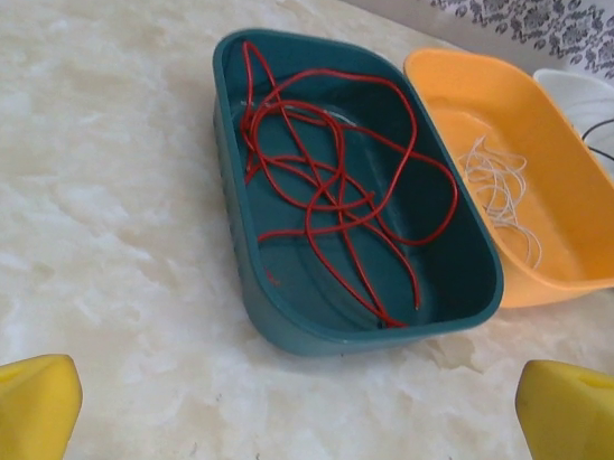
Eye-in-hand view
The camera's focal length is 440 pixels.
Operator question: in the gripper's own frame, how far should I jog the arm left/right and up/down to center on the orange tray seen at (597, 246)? Right: 25.6 centimetres, down: 11.3 centimetres.
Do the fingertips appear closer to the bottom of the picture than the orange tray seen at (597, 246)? Yes.
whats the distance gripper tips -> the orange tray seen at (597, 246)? 38.1 centimetres.
